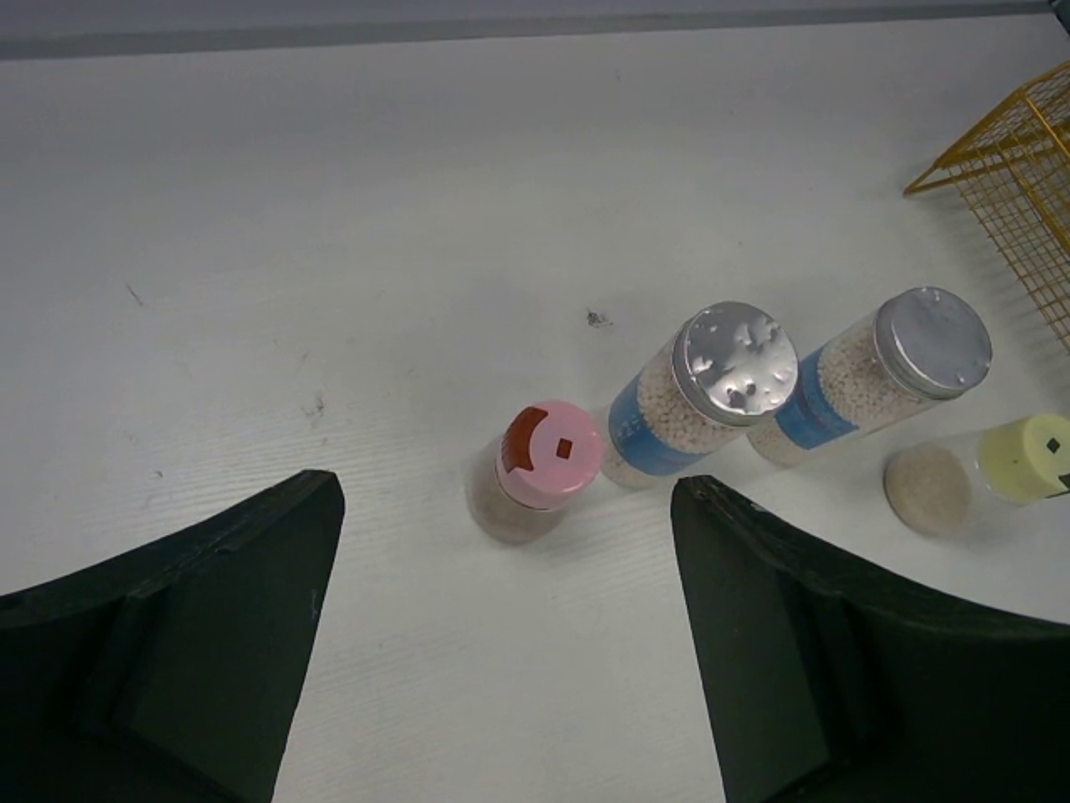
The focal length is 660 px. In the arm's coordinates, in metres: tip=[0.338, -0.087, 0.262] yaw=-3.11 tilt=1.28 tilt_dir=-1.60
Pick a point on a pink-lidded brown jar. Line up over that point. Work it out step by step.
Pink-lidded brown jar: at (532, 477)
Where the gripper would land: (432, 600)
Offset right in the image: about 0.034 m
Offset up in the image: about 0.044 m
Image right, in the arm's axes = (cos(yaw), sin(yaw)) = (cos(-3.11), sin(-3.11)) = (-1.000, -0.032)
Image up, in the arm's axes = (-sin(yaw), cos(yaw)) = (0.032, -1.000)
Move = offset right * image right + offset up * image up = 0.034 * (-1.000, -0.032) + 0.044 * (0.032, -1.000) = (-0.033, -0.045) m
Target = tip + move = (0.338, -0.087) + (-0.033, -0.045) = (0.305, -0.132) m
Distance to move = sqrt((-0.033)^2 + (-0.045)^2) = 0.056 m
Lined up already (within 0.02 m)? 0.056 >= 0.02, so no
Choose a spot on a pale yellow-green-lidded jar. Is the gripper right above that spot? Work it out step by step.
Pale yellow-green-lidded jar: at (987, 477)
Where the gripper would land: (432, 600)
Offset right in the image: about 0.316 m
Offset up in the image: about 0.071 m
Image right, in the arm's axes = (cos(yaw), sin(yaw)) = (cos(-3.11), sin(-3.11)) = (-1.000, -0.032)
Image up, in the arm's axes = (-sin(yaw), cos(yaw)) = (0.032, -1.000)
Move = offset right * image right + offset up * image up = 0.316 * (-1.000, -0.032) + 0.071 * (0.032, -1.000) = (-0.314, -0.081) m
Target = tip + move = (0.338, -0.087) + (-0.314, -0.081) = (0.024, -0.168) m
Distance to move = sqrt((-0.314)^2 + (-0.081)^2) = 0.324 m
Lined up (within 0.02 m)? 0.324 >= 0.02, so no
